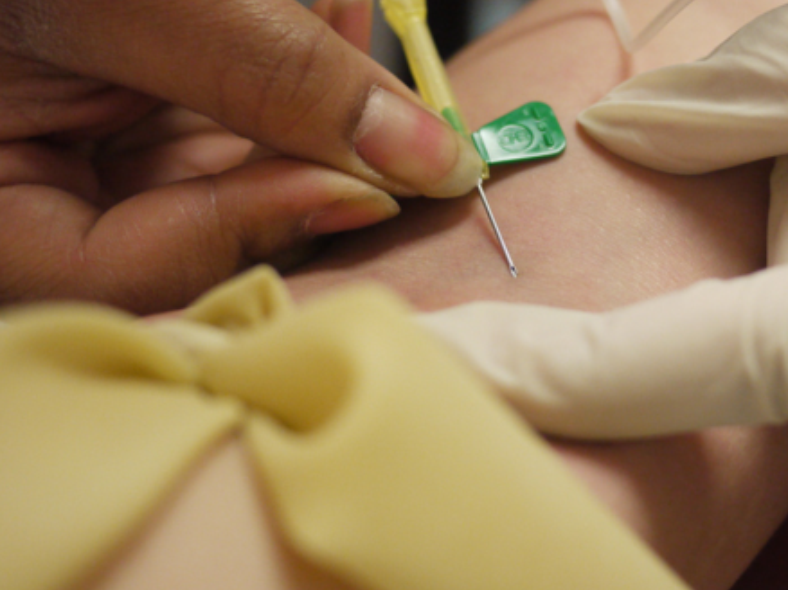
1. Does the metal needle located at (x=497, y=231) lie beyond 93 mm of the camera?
yes
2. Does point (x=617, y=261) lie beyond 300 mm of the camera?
no
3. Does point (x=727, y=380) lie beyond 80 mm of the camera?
yes
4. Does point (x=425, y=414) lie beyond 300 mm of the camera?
no
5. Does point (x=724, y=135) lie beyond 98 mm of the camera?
yes
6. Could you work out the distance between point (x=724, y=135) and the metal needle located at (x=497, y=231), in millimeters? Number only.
42
